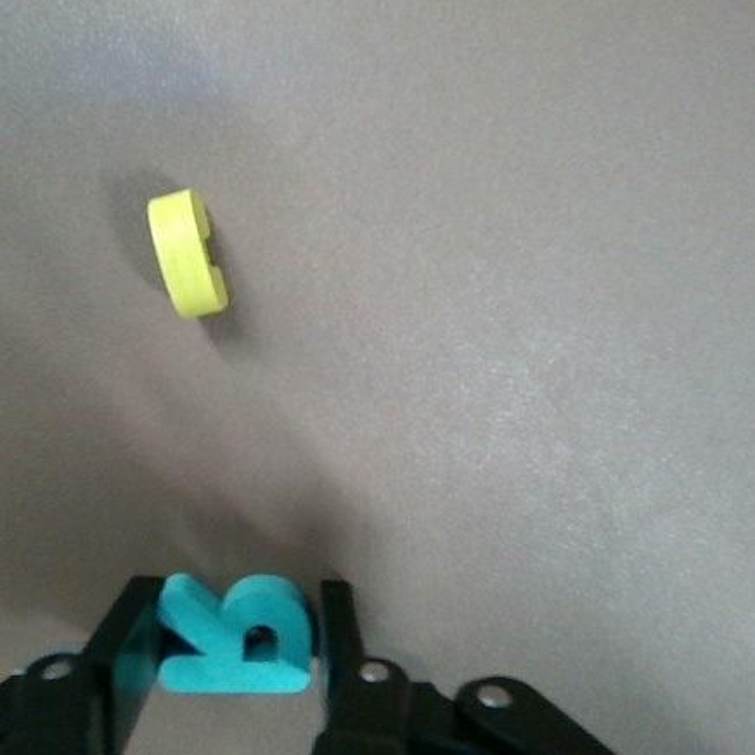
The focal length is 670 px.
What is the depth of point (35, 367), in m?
0.14
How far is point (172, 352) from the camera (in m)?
0.14
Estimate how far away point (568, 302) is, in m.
0.14
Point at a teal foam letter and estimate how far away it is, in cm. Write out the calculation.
Pixel: (229, 629)
Opposite edges: (174, 633), (312, 633)
Size in pixels = 312 - 174 = 138 px
Actual size ≈ 3.0 cm
Distance from the camera = focal length × actual size / size in pixels = 670 × 3.0 / 138 = 14.6 cm
